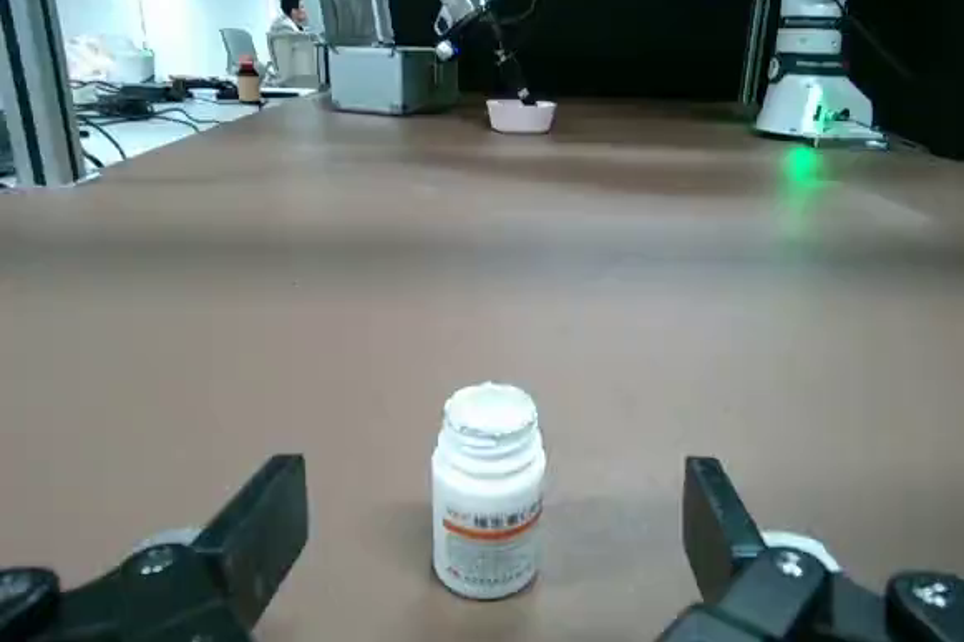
(1) How far ahead of the fingertips is the bottle at (x=488, y=462), measured along the gripper's pointing direction (cm)? No need to be exact. Digits only.
Solution: 2
